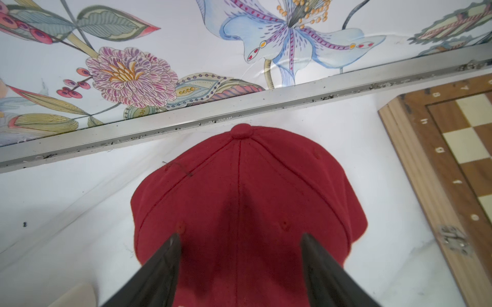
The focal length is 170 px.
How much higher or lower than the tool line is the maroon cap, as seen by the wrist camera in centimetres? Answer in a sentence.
In the eye-in-hand camera, the up/down gap between the gripper's aim and the maroon cap is 2.1 cm up.

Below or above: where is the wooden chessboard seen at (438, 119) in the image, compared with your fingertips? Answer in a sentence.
In the image, the wooden chessboard seen at (438, 119) is above the fingertips.

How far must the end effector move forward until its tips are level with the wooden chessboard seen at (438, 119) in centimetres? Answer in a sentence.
The approach depth from the fingertips to the wooden chessboard seen at (438, 119) is about 8.5 cm.

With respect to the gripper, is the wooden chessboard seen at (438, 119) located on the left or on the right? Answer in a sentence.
To grasp the wooden chessboard seen at (438, 119), the jaws have to slide right.

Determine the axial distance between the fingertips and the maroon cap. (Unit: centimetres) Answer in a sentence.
Ignoring sideways offset, the maroon cap is ahead of the fingertips along the gripper's pointing direction by 2.0 cm.

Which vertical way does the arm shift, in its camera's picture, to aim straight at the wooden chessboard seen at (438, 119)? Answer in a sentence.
In this camera frame, the fingers aim at the wooden chessboard seen at (438, 119) once they move up.

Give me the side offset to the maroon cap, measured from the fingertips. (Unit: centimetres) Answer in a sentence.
The left-right offset of the maroon cap with respect to the end effector is 0.9 cm right.

